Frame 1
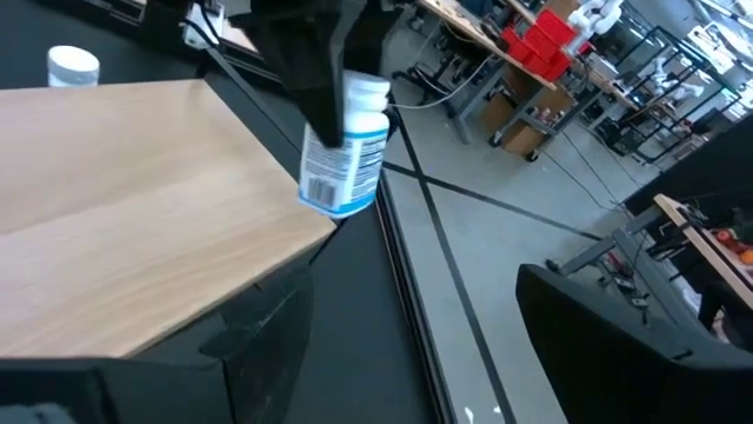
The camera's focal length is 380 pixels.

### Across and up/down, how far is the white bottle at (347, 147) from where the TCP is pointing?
2.8 cm to the left; 1.5 cm up

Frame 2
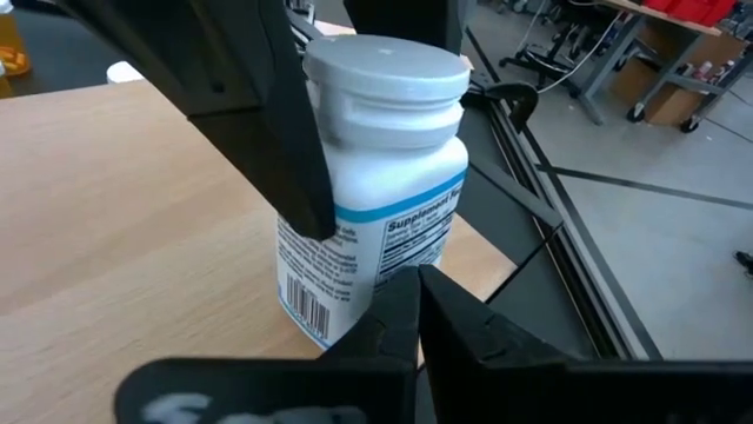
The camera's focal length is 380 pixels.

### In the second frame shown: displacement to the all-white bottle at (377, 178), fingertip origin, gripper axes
1.1 cm to the left; 3.3 cm up; 1.5 cm back

